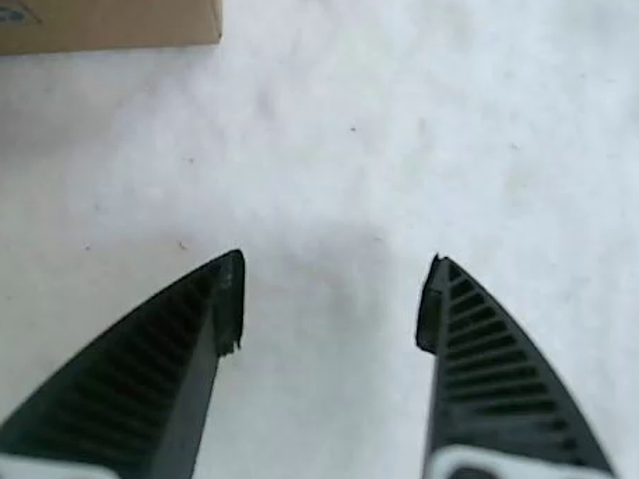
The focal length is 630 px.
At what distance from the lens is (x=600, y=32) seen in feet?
0.594

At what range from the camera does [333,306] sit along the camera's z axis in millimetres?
169

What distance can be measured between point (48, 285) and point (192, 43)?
76 mm

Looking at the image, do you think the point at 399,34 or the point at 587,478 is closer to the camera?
the point at 587,478

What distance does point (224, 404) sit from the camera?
165mm

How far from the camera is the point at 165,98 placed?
171mm

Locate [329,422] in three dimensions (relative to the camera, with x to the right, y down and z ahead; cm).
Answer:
(0.2, 4.7, 16.6)

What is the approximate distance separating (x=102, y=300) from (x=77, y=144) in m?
0.043

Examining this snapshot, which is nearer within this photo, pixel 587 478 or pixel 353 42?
pixel 587 478

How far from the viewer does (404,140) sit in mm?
175

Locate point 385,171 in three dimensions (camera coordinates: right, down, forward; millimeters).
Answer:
(18, -19, 174)

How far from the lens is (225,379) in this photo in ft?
0.543

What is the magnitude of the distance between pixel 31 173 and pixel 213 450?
88 mm

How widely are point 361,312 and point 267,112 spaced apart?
0.060 metres

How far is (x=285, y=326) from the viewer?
0.168 m

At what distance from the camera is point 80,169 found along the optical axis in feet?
0.549

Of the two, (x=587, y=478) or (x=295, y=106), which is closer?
(x=587, y=478)

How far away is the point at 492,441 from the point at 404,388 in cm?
7.5

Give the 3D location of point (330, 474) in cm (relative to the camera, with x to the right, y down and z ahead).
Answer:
(0.3, 6.0, 16.5)

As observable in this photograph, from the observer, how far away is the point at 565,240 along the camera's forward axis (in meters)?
0.175

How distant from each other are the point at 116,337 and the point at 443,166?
0.342ft
